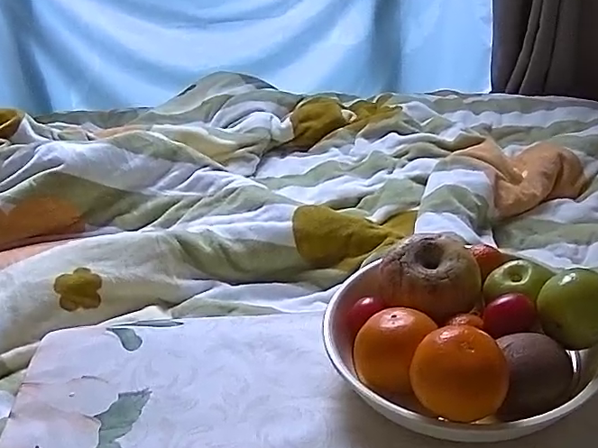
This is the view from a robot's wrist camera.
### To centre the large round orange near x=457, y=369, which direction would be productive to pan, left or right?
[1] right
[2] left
1

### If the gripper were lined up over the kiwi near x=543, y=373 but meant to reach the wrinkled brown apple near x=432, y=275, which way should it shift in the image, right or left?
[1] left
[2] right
1

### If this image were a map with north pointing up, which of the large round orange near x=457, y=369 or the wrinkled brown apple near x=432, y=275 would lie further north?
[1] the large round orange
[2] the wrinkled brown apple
2

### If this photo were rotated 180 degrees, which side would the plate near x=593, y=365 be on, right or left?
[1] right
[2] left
2

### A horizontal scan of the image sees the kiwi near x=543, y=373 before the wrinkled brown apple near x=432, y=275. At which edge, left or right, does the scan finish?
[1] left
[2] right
1

